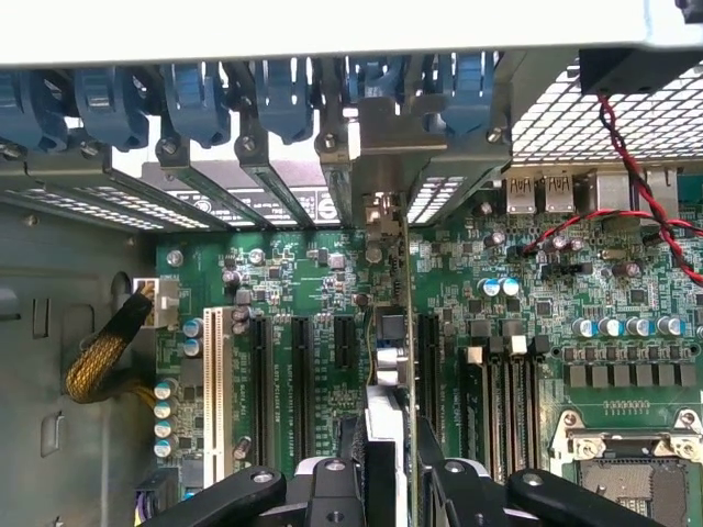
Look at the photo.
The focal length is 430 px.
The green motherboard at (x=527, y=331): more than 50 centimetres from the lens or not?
no
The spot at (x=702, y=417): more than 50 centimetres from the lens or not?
no
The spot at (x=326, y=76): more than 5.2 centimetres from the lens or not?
yes
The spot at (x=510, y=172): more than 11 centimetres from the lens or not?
yes
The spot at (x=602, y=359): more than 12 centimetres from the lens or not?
yes
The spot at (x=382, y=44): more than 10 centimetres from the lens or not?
no
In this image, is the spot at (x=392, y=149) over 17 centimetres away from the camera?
no
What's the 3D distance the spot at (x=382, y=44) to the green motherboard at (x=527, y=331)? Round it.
18 centimetres
